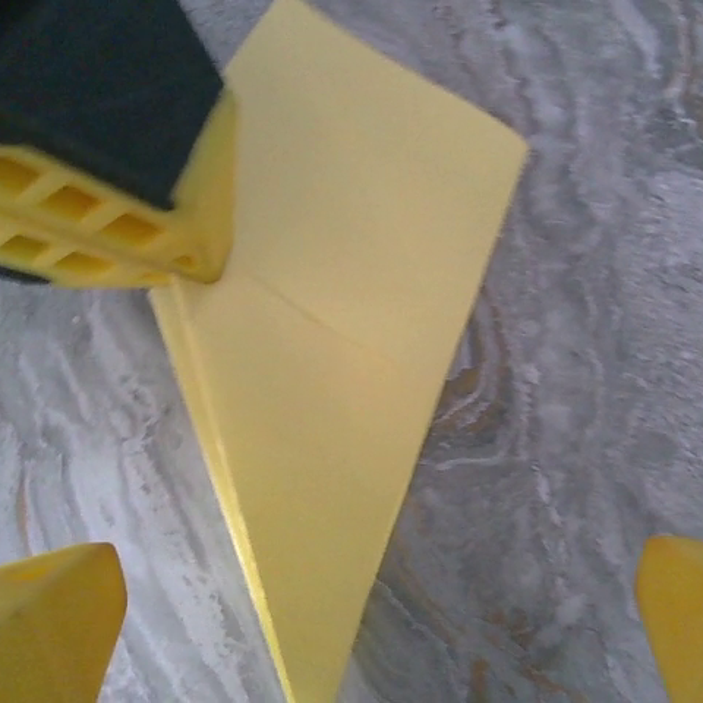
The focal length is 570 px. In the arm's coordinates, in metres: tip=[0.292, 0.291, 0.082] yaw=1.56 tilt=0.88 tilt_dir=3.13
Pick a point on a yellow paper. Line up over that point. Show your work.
Yellow paper: pixel (312, 358)
Going straight down, the gripper lands at: (382, 587)
Error right in the picture ~ -0.018 m
Error up in the picture ~ 0.058 m
Picture right, in the arm's axes = (cos(yaw), sin(yaw)) = (cos(1.56), sin(1.56)) = (0.011, 1.000)
Picture up, in the arm's axes = (-sin(yaw), cos(yaw)) = (-1.000, 0.011)
Move = error right * picture right + error up * picture up = -0.018 * (0.011, 1.000) + 0.058 * (-1.000, 0.011) = (-0.058, -0.017) m
New position = tip + move = (0.292, 0.291) + (-0.058, -0.017) = (0.234, 0.274) m
Length of the move = sqrt((-0.058)**2 + (-0.017)**2) = 0.060 m
Already lined up (within 0.02 m)? 0.060 >= 0.02, so no
